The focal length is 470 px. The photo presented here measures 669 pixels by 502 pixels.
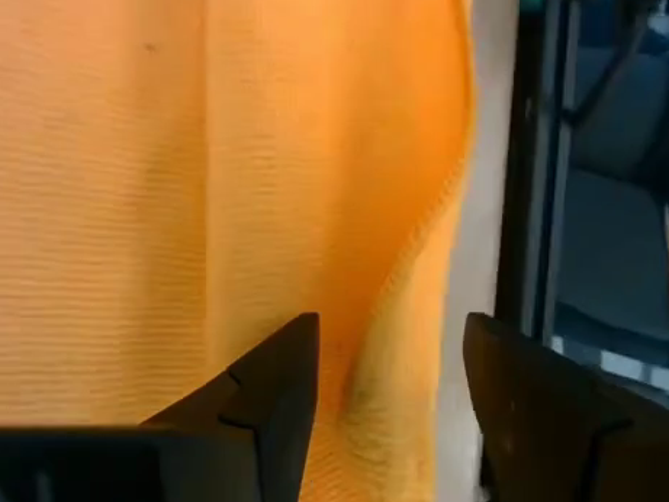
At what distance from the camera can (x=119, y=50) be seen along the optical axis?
108 millimetres

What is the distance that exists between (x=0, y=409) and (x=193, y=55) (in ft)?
0.295

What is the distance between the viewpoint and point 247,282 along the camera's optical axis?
12.2 cm

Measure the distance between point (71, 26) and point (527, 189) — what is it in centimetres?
15.2

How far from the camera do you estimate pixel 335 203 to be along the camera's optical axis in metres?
0.134

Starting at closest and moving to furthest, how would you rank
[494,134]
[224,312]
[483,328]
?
[483,328] → [224,312] → [494,134]

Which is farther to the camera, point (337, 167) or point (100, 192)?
point (337, 167)

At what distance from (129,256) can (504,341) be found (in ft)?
0.275

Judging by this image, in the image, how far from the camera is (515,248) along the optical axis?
176 millimetres

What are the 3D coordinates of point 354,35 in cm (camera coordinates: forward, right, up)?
(13.8, 0.6, 6.3)

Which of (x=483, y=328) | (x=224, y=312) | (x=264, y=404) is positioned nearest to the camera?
(x=264, y=404)

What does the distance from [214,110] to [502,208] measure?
0.110 meters

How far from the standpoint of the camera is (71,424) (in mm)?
104

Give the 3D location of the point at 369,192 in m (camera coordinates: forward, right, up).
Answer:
(0.138, 0.010, 0.017)

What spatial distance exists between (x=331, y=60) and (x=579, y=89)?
0.110 m

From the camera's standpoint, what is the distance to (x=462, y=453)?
164 millimetres

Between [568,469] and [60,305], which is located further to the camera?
[60,305]

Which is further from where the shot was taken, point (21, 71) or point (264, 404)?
point (21, 71)

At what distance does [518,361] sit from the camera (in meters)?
0.081

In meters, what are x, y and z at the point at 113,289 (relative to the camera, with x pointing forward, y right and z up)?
(0.108, -0.050, -0.009)

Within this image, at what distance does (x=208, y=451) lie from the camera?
1.85 inches

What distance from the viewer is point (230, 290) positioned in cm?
12.0

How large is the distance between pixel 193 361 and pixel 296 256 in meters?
0.038
